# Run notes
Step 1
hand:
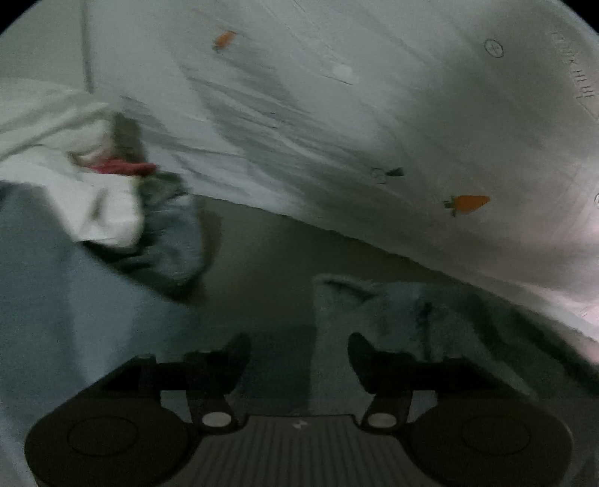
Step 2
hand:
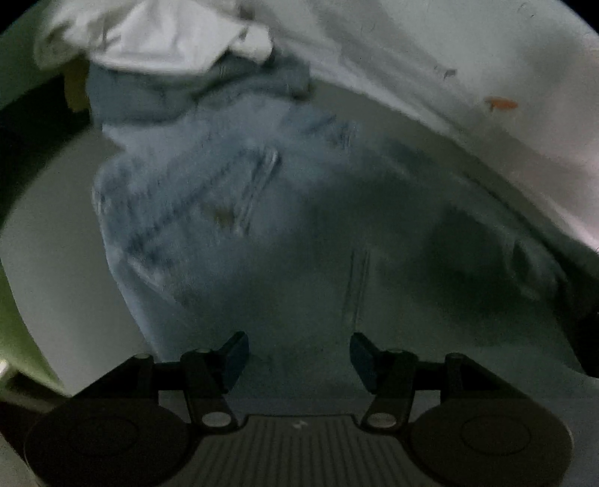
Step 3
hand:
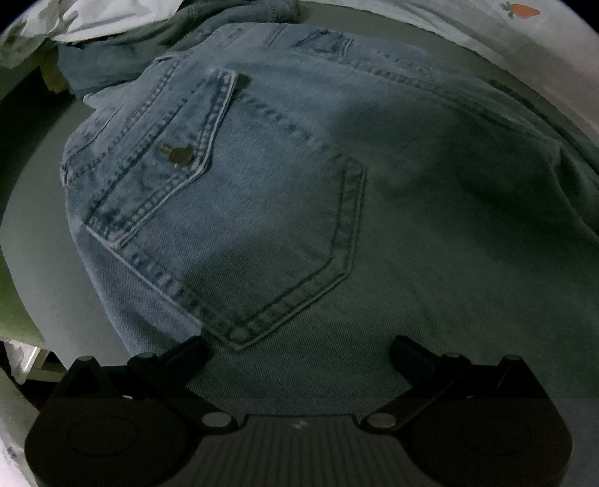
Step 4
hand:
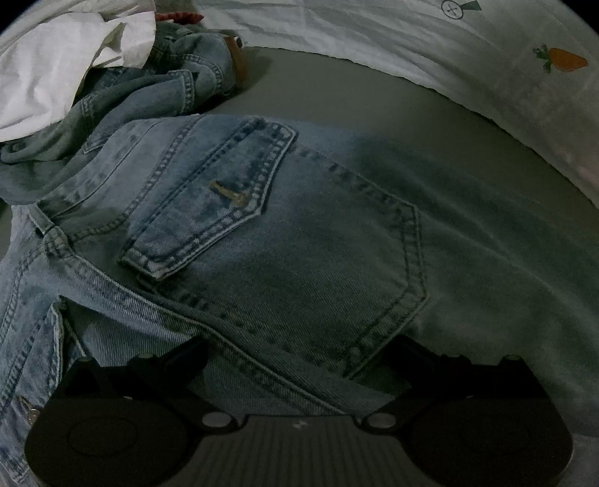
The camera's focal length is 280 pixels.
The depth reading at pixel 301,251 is 15.9 cm.
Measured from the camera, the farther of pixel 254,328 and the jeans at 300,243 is the jeans at 300,243.
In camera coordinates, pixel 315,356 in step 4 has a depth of 13.1 cm.
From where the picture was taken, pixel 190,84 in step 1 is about 38.9 cm away.
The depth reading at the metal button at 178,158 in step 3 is 16.7 cm.
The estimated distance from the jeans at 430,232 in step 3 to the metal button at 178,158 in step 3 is 17.2 cm.
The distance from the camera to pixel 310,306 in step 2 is 20.6 cm.
